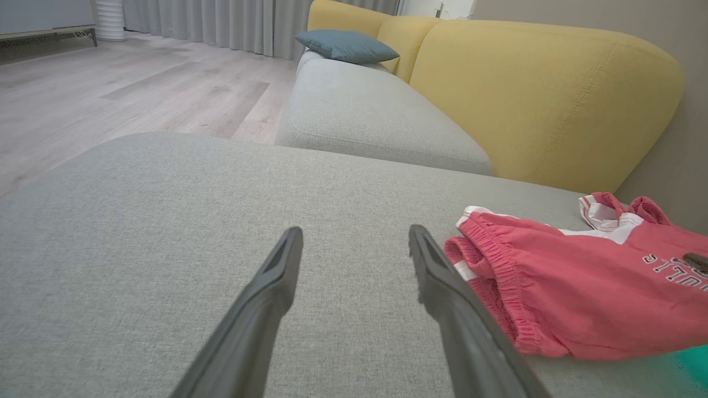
Is the distance from the camera to point (477, 187) smaller than the distance from the camera to point (189, 339)?
A. No
B. Yes
-> A
In the actual world, point (89, 289) is how far from point (189, 339)?
A. 17 centimetres
B. 12 centimetres
C. 8 centimetres
-> C
Judging from the image, how far is point (629, 51) from point (532, 153)?
A. 49 centimetres
B. 14 centimetres
C. 26 centimetres
-> C
From where this photo was taken, how far away is point (629, 51)?
A. 52 centimetres
B. 225 centimetres
C. 108 centimetres
-> A
How far is point (89, 289) from me, looking through this camera?
A. 9 centimetres
B. 18 centimetres
-> B
How far off is point (571, 166) from whoever took this picture?
A. 33 centimetres
B. 63 centimetres
C. 120 centimetres
D. 227 centimetres
-> B
What depth would a depth sensor at the camera report for point (532, 153)?
A. 65 centimetres
B. 250 centimetres
C. 128 centimetres
-> A
Can you tell how far point (353, 124) is from the camera?
A. 64 centimetres
B. 42 centimetres
-> A
